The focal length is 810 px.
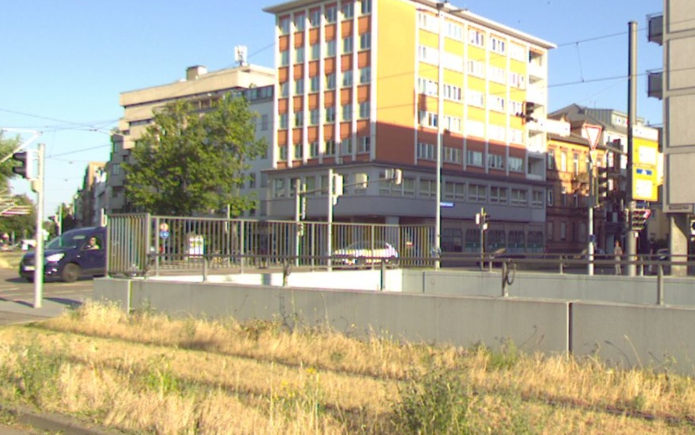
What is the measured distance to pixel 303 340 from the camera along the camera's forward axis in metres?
11.1

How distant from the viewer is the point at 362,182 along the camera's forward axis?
184ft

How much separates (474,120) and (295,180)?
17787mm

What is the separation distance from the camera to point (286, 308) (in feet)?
39.2

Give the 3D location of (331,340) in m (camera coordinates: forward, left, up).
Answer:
(10.45, 0.19, -1.52)

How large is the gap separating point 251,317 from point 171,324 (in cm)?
144

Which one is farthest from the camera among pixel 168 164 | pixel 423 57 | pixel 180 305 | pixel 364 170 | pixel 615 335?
pixel 168 164

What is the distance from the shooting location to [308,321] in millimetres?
11612

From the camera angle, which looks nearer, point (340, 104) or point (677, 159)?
point (677, 159)

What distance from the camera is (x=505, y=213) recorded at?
78240 mm

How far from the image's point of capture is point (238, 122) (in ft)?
233

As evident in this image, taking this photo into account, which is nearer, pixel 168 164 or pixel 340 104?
pixel 340 104

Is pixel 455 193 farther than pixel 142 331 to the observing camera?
Yes

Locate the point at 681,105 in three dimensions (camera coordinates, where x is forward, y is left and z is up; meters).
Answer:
(37.65, -16.34, 5.34)

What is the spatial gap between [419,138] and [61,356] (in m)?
61.2

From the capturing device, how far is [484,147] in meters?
76.7

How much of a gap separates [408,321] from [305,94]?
63.7 meters

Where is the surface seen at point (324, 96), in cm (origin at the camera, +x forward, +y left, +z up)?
(7077, 184, 1009)

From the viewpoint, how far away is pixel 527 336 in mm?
9005

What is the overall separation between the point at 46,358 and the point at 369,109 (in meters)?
57.0

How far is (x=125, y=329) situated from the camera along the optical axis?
524 inches

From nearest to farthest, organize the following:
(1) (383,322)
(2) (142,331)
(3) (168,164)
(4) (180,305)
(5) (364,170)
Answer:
(1) (383,322)
(2) (142,331)
(4) (180,305)
(5) (364,170)
(3) (168,164)

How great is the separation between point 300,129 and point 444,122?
12.9 m
